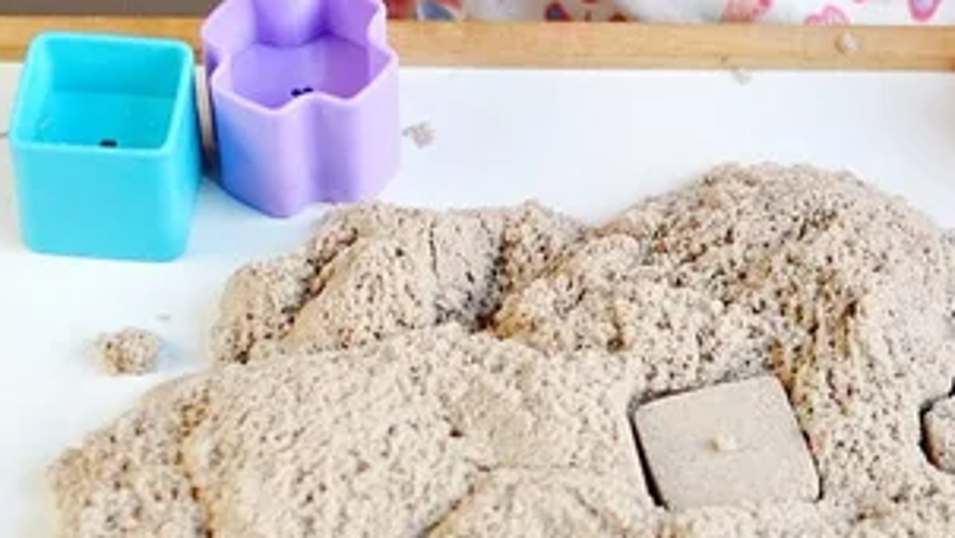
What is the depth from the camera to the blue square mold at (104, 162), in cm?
79.4
